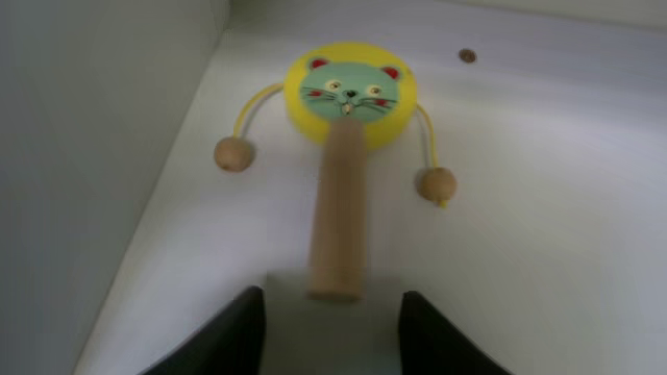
Need depth of the spot at pixel x=480, y=29 from the camera. Answer: 19.5 cm.
Tell me the distance from the camera to the spot at pixel x=586, y=263. Answer: 13.7 cm.
Is it the case that the spot at pixel x=113, y=349 lies farther from the camera than the spot at pixel x=225, y=183? Answer: Nope.
Looking at this photo, what's the depth of the spot at pixel x=283, y=264? Answer: 12.8 cm.
What's the distance between the spot at pixel x=595, y=96 and the spot at pixel x=487, y=59? Answer: 5.9 cm.
Can you tell how far the spot at pixel x=595, y=96 is from the camera? Answer: 17.8 cm.
Compute the norm of the vector from the spot at pixel x=225, y=183 to the spot at pixel x=586, y=263. Answer: 15.1 cm.
